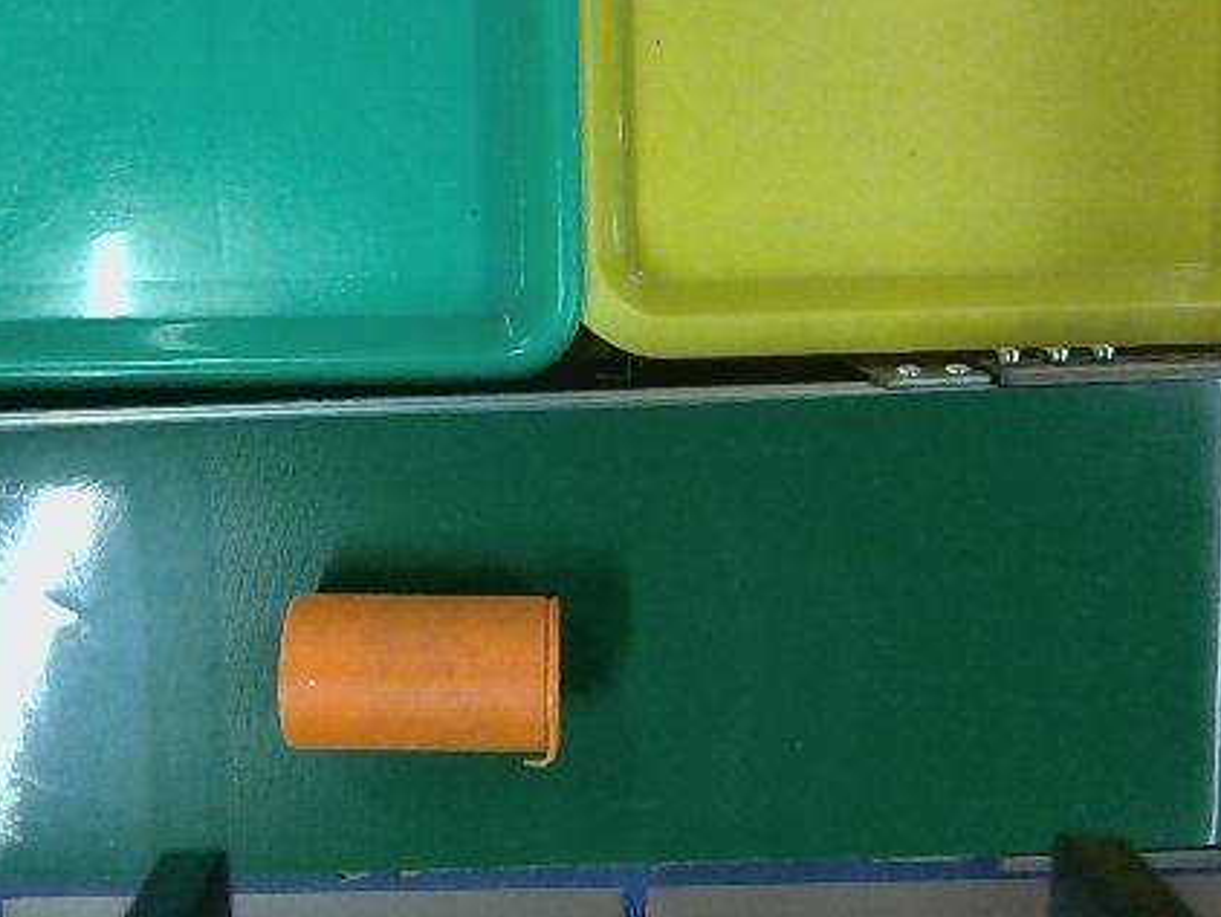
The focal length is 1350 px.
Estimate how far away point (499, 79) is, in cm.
45.9
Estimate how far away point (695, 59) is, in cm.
46.1
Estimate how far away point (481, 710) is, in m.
0.40
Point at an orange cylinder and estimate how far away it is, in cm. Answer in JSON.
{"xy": [383, 669], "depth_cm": 39.8}
